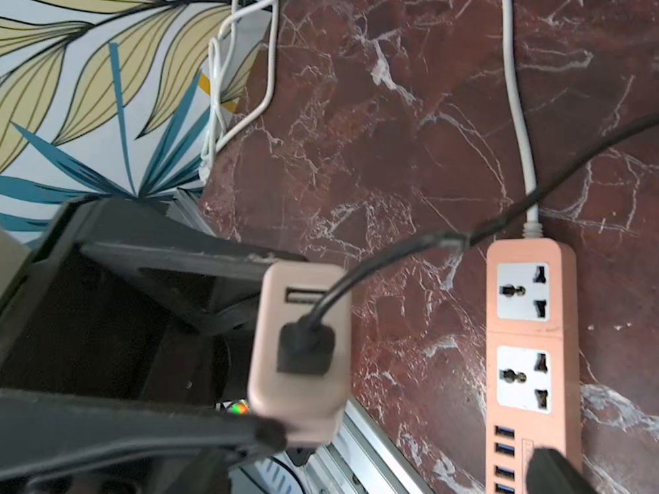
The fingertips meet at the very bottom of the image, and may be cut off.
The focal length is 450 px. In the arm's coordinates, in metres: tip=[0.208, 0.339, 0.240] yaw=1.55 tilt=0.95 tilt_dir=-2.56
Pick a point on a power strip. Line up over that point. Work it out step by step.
Power strip: at (532, 338)
Where the gripper would land: (613, 393)
Offset right in the image ≈ -0.036 m
Offset up in the image ≈ 0.029 m
Image right, in the arm's axes = (cos(yaw), sin(yaw)) = (cos(1.55), sin(1.55)) = (0.021, 1.000)
Image up, in the arm's axes = (-sin(yaw), cos(yaw)) = (-1.000, 0.021)
Move = offset right · image right + offset up · image up = -0.036 · (0.021, 1.000) + 0.029 · (-1.000, 0.021) = (-0.030, -0.035) m
New position = tip + move = (0.208, 0.339) + (-0.030, -0.035) = (0.178, 0.304) m
Length of the move = √((-0.030)² + (-0.035)²) = 0.046 m
Already lined up (within 0.02 m)? 0.046 ≥ 0.02, so no
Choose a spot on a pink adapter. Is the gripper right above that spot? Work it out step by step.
Pink adapter: at (301, 396)
Where the gripper would land: (613, 393)
Offset right in the image ≈ -0.022 m
Offset up in the image ≈ 0.013 m
Image right, in the arm's axes = (cos(yaw), sin(yaw)) = (cos(1.55), sin(1.55)) = (0.021, 1.000)
Image up, in the arm's axes = (-sin(yaw), cos(yaw)) = (-1.000, 0.021)
Move = offset right · image right + offset up · image up = -0.022 · (0.021, 1.000) + 0.013 · (-1.000, 0.021) = (-0.013, -0.022) m
New position = tip + move = (0.208, 0.339) + (-0.013, -0.022) = (0.195, 0.317) m
Length of the move = √((-0.013)² + (-0.022)²) = 0.026 m
Lined up (within 0.02 m)? 0.026 ≥ 0.02, so no
